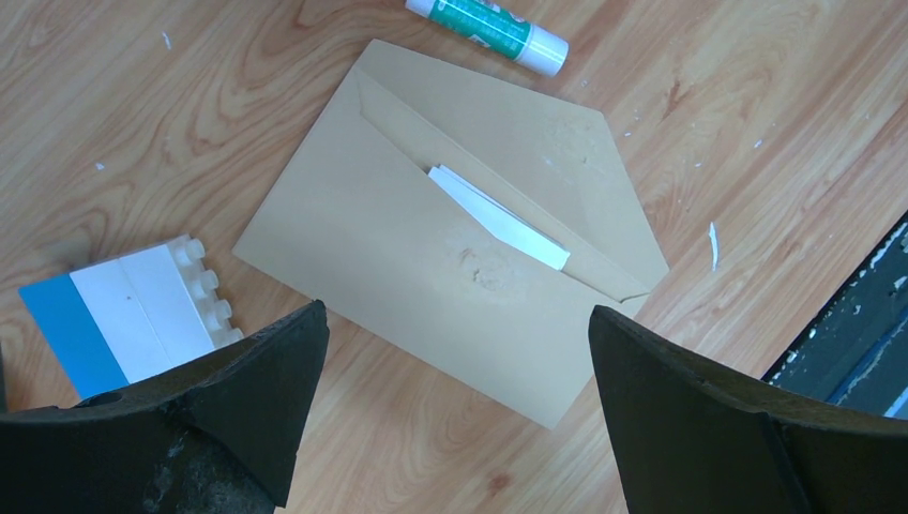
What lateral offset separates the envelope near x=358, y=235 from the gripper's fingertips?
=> 5.3 cm left
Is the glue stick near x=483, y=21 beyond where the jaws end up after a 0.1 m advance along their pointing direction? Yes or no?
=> yes
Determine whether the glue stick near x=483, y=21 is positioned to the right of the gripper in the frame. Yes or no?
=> yes
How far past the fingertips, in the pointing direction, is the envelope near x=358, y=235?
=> 8.3 cm
